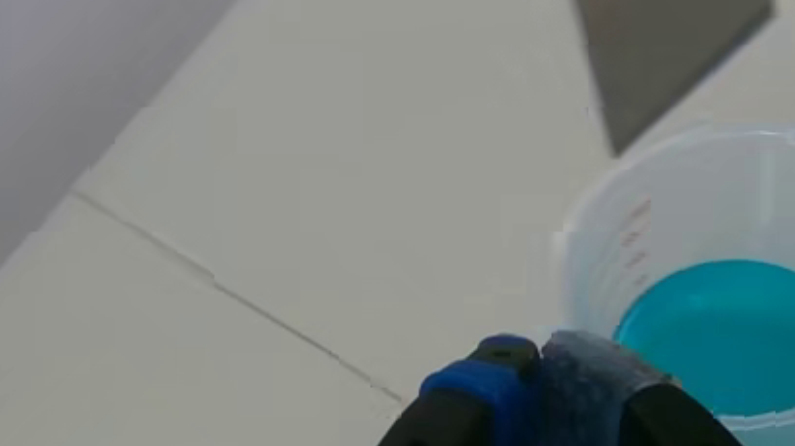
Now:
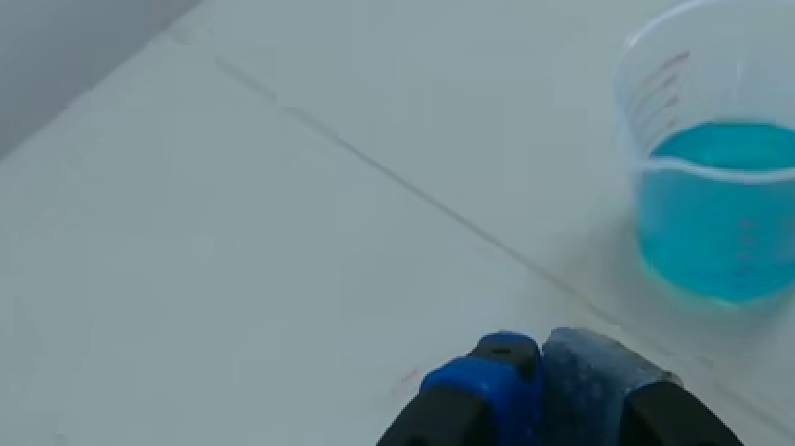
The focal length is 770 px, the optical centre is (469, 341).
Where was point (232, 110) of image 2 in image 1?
[146, 280]
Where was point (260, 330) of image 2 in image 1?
out of view
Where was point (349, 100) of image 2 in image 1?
[272, 256]
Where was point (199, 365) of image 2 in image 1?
out of view
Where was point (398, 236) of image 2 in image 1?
[341, 431]
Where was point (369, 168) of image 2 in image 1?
[300, 343]
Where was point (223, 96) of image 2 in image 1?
[134, 264]
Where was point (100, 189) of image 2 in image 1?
[11, 394]
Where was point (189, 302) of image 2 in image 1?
out of view
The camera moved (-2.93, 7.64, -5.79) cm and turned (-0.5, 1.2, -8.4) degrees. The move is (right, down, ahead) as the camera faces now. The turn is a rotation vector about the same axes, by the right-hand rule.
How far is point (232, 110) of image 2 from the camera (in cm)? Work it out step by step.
Same point in image 1: (146, 280)
Lens distortion: small
Without the rotation = (146, 280) rotated by (0.5, -1.2, 8.4) degrees = (140, 224)
Shift in y = 224 - 110 = 114 px
Pixels from centre = 224 - 341 = -117 px
Depth = (focal length * move down - pixels from centre * move ahead) / shift = (770 * 7.64 - (-117) * (-5.79)) / 114 = (5882.8 - 677.43) / 114 = 5205.37 / 114 = 45.7 cm
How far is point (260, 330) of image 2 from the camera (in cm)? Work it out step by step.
Same point in image 1: out of view, so can't triangulate
Depth by eye ≈ 36.2 cm
